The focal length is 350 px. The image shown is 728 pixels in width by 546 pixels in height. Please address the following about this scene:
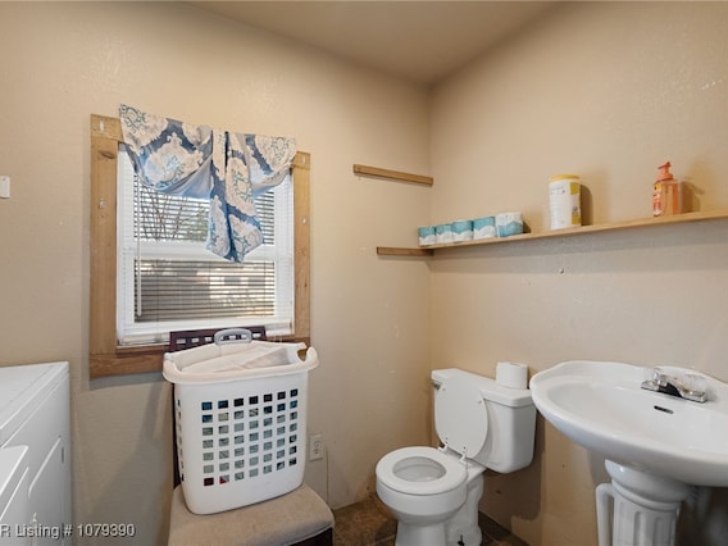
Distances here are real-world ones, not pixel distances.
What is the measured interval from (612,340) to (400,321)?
3.50 ft

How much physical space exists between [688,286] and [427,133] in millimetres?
1621

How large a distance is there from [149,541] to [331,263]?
152 cm

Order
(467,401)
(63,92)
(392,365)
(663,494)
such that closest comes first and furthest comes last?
(663,494)
(63,92)
(467,401)
(392,365)

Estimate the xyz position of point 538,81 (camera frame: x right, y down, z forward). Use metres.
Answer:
(0.84, -0.92, 1.75)

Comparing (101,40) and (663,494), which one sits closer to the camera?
(663,494)

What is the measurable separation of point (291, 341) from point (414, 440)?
1073 millimetres

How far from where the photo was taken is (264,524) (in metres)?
1.16

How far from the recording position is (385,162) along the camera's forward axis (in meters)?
2.19

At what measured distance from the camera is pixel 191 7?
163cm

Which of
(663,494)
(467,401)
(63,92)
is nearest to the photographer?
(663,494)

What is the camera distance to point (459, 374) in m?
1.96

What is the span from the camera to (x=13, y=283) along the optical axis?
1285 millimetres

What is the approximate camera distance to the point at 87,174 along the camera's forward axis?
1.40 meters

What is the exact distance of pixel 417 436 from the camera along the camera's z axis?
2268mm

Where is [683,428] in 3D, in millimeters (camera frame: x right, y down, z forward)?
(1025, 501, 1197)

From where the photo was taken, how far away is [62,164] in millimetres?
1364

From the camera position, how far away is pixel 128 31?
59.1 inches

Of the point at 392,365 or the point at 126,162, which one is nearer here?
the point at 126,162

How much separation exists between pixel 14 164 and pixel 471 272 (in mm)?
2143

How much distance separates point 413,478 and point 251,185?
64.0 inches

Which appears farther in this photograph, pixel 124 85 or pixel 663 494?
pixel 124 85

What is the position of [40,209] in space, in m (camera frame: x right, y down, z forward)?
(-1.27, -0.25, 1.33)
